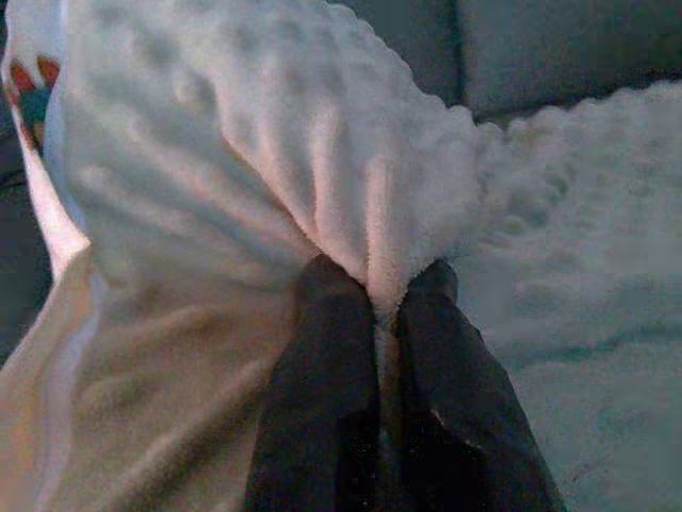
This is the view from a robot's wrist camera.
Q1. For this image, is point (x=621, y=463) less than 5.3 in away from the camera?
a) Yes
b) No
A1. a

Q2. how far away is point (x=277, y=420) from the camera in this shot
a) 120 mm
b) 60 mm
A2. b

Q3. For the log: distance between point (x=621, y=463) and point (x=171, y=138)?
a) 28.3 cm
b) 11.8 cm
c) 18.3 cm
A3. b

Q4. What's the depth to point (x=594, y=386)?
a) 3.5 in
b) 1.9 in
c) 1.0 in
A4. a

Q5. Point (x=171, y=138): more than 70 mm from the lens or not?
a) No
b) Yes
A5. b

